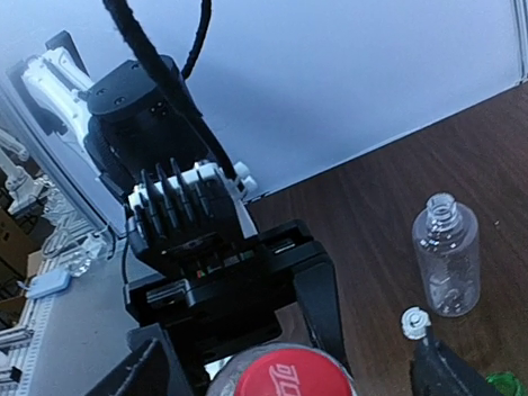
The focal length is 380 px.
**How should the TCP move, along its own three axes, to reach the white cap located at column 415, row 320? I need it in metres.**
0.149 metres to the right, 0.244 metres down, 0.227 metres forward

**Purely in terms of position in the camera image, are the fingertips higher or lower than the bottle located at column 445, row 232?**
lower

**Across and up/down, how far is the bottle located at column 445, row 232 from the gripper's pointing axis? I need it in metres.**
0.147 metres to the right, 0.109 metres down

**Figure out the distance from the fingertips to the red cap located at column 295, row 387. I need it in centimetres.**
1.7 centimetres

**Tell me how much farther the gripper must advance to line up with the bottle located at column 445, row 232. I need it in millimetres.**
213 millimetres

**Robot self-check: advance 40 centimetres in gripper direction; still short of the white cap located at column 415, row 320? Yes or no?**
no

